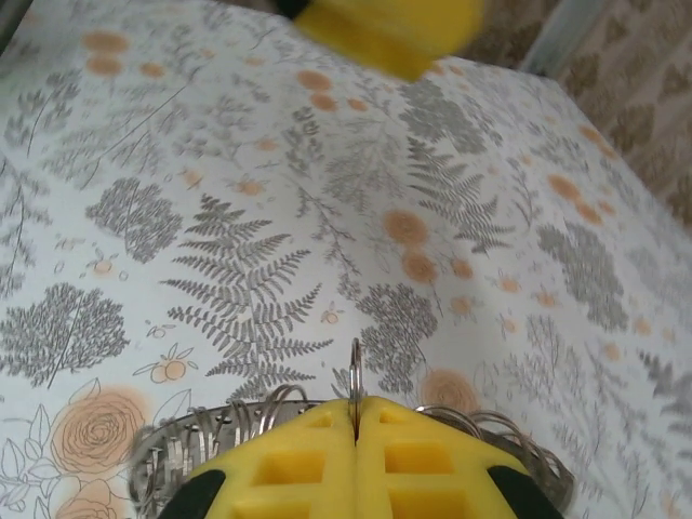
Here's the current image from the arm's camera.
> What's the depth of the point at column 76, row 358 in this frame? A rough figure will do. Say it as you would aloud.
two hundred seventeen millimetres
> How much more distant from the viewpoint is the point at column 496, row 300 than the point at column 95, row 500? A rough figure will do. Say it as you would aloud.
one hundred fifty-one millimetres
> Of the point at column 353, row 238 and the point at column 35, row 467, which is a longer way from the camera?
the point at column 353, row 238
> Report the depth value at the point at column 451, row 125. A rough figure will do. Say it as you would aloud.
four hundred ninety millimetres
